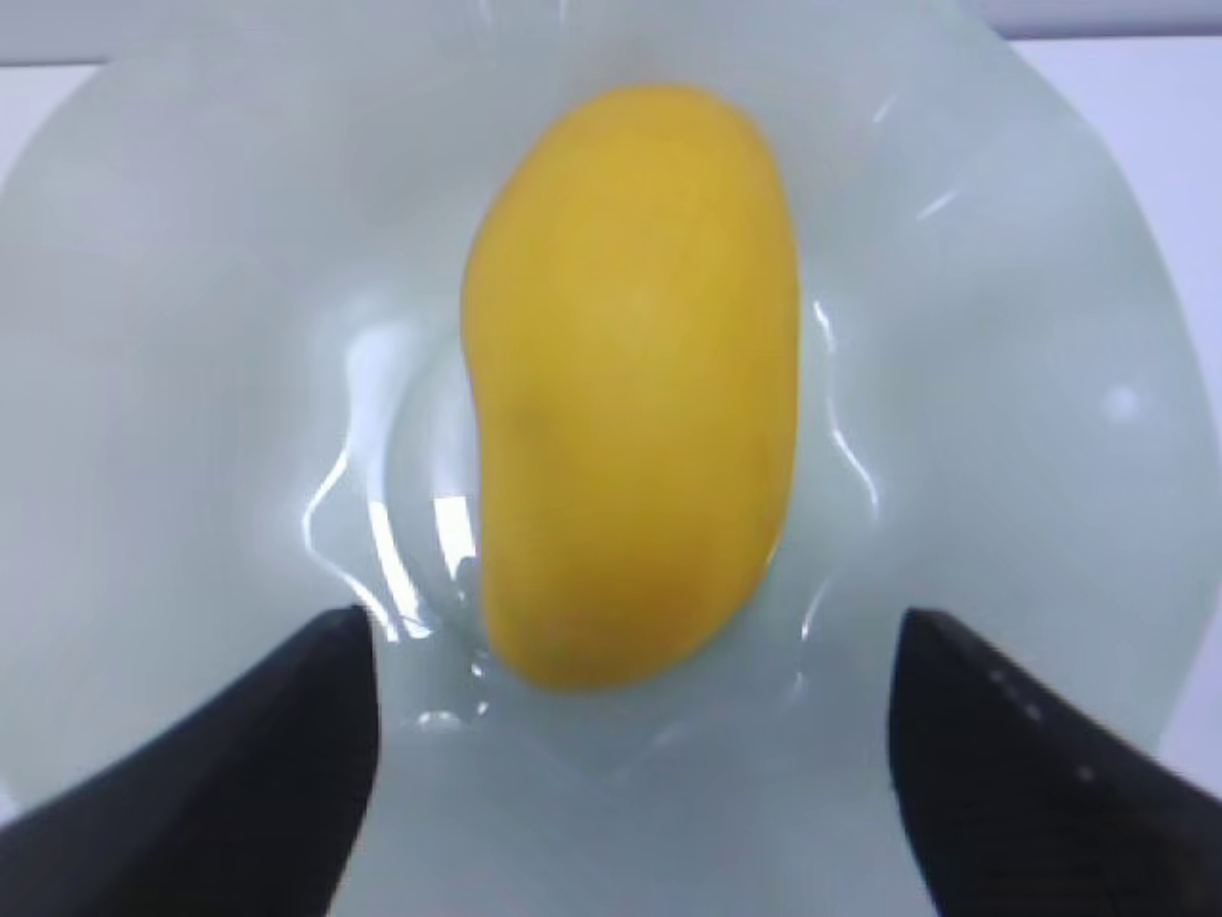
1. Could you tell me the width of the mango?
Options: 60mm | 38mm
60mm
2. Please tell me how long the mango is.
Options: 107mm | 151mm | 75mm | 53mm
107mm
